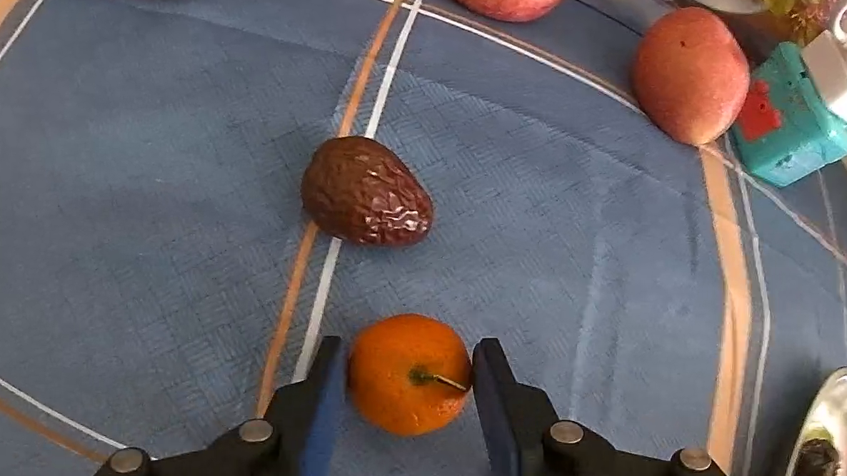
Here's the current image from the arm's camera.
Operator: which way does the tangerine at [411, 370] move in the image to get to the wrinkled dark fruit at [360, 192], up or down?
Robot: up
Operator: Is a finger opening of 2.9 centimeters too small for the wrinkled dark fruit at [360, 192]? Answer yes or no.
Robot: yes
